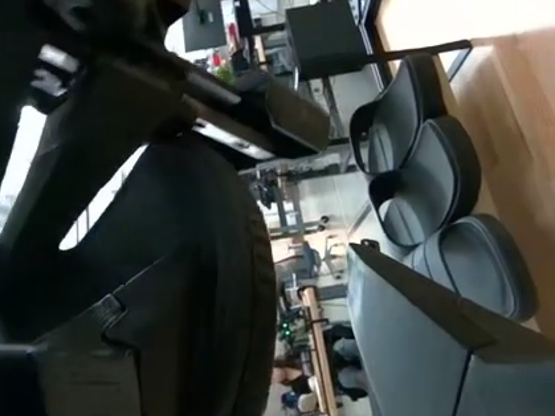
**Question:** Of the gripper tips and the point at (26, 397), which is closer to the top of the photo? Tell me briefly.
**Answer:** The gripper tips are closer to the top edge than the point at (26, 397).

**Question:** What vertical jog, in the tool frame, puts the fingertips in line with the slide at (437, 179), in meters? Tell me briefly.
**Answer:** The gripper should go 0.075 m down.

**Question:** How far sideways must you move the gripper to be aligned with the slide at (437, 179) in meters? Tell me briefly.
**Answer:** That's 0.176 m right.

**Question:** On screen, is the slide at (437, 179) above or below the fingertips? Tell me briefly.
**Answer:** The slide at (437, 179) appears above the fingertips in the frame.

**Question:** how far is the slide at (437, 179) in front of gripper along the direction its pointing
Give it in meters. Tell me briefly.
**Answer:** About 0.290 m along the axis.

